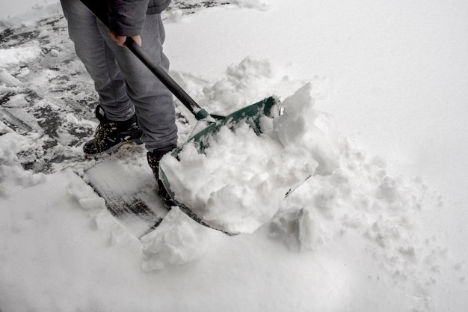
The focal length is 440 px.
- Say how far the green shovel blade located at (213, 129) is from the black winter boot located at (155, 171). (in meters)
- around 0.37 m
